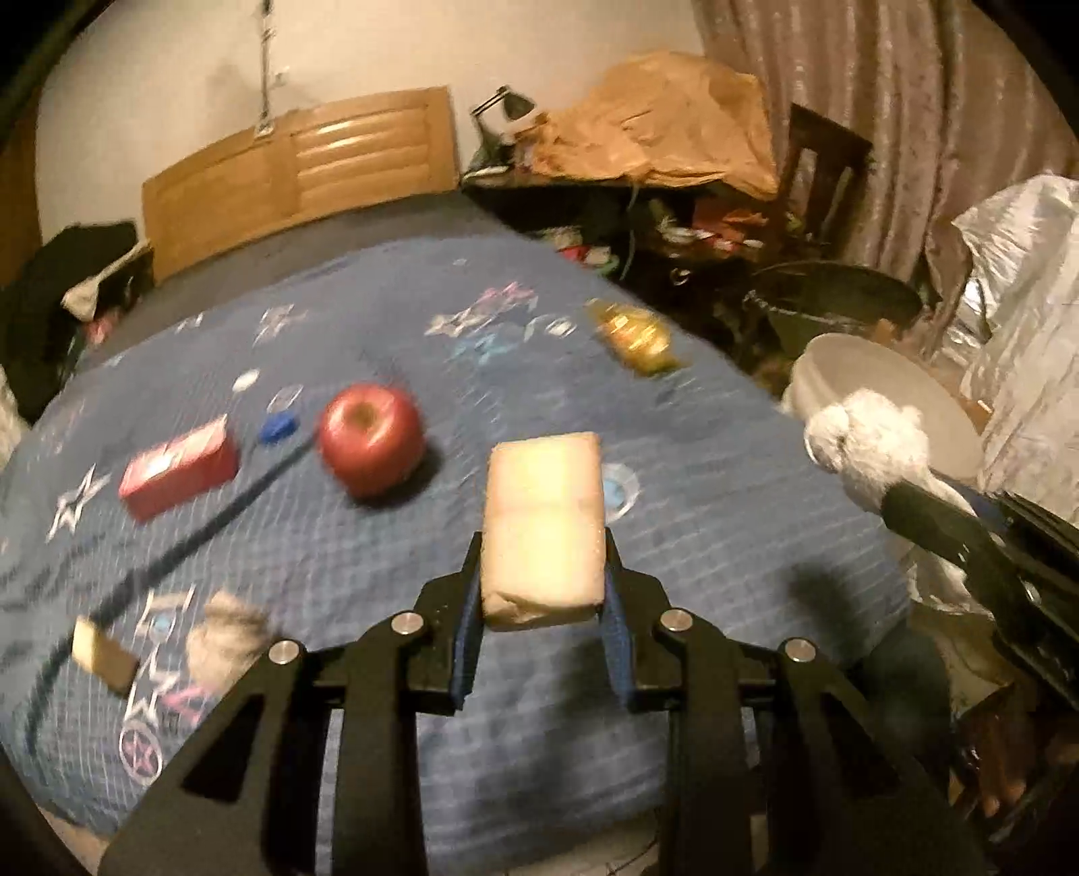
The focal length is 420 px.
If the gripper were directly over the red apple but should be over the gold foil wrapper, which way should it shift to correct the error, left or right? right
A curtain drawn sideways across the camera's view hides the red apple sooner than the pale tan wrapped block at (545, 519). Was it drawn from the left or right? left
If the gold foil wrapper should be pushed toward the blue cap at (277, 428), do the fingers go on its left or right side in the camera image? right
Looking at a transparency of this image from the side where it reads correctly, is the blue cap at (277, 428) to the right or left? left
